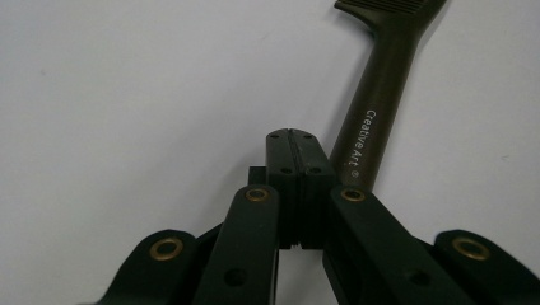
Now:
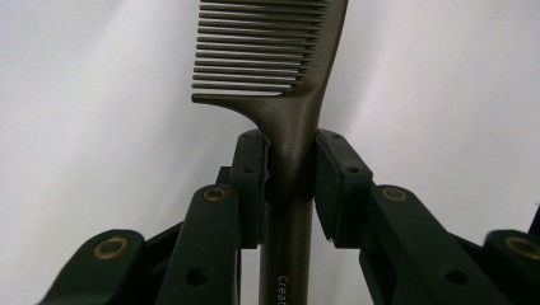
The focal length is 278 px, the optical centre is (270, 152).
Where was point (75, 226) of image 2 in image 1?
[161, 92]
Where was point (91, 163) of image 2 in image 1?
[195, 39]
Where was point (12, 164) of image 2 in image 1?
[120, 27]
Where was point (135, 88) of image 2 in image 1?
out of view
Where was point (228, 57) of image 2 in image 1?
out of view
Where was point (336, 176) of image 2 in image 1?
on the gripper
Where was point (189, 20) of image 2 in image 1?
out of view
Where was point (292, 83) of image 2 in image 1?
out of view
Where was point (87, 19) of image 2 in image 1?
out of view
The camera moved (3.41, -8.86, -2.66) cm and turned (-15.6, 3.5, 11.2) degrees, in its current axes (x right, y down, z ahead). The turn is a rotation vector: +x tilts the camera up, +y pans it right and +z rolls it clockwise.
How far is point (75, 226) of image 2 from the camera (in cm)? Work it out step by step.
In image 1: (161, 92)
Lens distortion: small
Corrected for the turn = (161, 92) rotated by (15.6, -3.5, -11.2) degrees = (111, 31)
Parallax in y = 31 - 226 = -195 px
Pixels from centre = 31 - 152 = -121 px
Depth = (focal length · move down - pixels from centre · move ahead) / parallax = (278 · (-8.86) - (-121) · (-2.66)) / (-195) = (-2463.08 - 321.86) / (-195) = -2784.94 / (-195) = 14.3 cm
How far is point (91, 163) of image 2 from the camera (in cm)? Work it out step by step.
In image 1: (195, 39)
Lens distortion: small
Corrected for the turn = (195, 39) rotated by (15.6, -3.5, -11.2) degrees = (130, -43)
Parallax in y = -43 - 163 = -206 px
Pixels from centre = -43 - 152 = -195 px
Depth = (focal length · move down - pixels from centre · move ahead) / parallax = (278 · (-8.86) - (-195) · (-2.66)) / (-206) = (-2463.08 - 518.7) / (-206) = -2981.78 / (-206) = 14.5 cm
